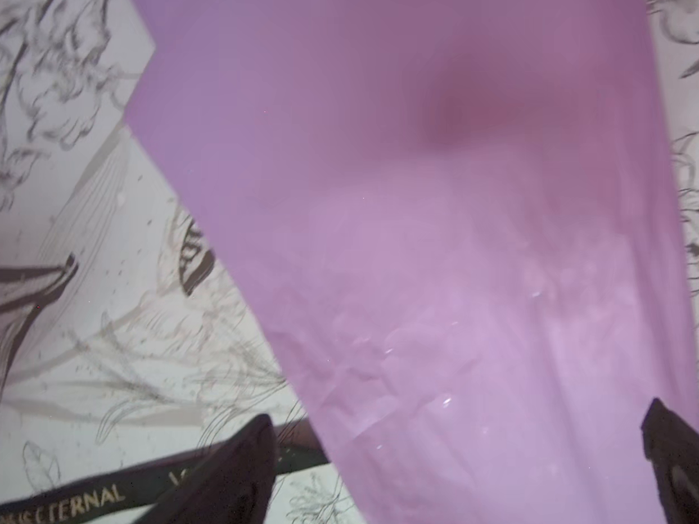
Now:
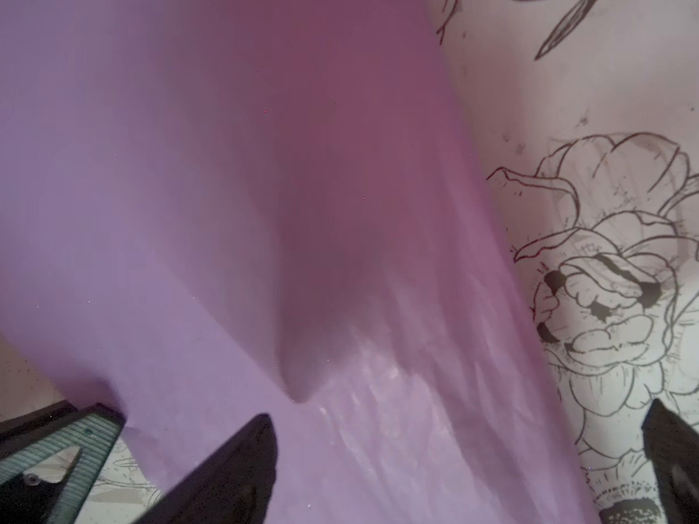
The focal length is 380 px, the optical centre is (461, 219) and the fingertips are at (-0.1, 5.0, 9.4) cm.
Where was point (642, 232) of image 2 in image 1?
out of view
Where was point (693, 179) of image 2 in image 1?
out of view
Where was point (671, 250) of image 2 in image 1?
out of view
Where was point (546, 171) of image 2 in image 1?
[675, 149]
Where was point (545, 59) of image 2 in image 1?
[687, 79]
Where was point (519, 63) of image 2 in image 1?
[670, 78]
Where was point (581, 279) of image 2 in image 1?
[686, 226]
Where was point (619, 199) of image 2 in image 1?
out of view
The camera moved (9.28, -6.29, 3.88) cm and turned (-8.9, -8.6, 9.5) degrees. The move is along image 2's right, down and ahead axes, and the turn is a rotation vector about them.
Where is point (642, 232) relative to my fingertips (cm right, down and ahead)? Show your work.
Match in image 1: out of view, so can't triangulate
Depth by eye ~ 11.5 cm
Right of the camera = (x - centre x) * depth / focal length = (642 - 461) * 11.5 / 380 = 5.5 cm
Down from the camera = (y - centre y) * depth / focal length = (232 - 219) * 11.5 / 380 = 0.4 cm
Offset = (right, down, depth) - fingertips = (5.5, 0.4, 11.5) - (-0.1, 5.0, 9.4) = (5.6, -4.6, 2.1) cm
Is that point where the fingertips would close? no
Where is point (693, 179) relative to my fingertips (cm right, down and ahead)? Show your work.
Match in image 1: out of view, so can't triangulate
Depth by eye ~ 10.8 cm
Right of the camera = (x - centre x) * depth / focal length = (693 - 461) * 10.8 / 380 = 6.6 cm
Down from the camera = (y - centre y) * depth / focal length = (179 - 219) * 10.8 / 380 = -1.1 cm
Offset = (right, down, depth) - fingertips = (6.6, -1.1, 10.8) - (-0.1, 5.0, 9.4) = (6.7, -6.1, 1.4) cm
Is that point where the fingertips would close? no
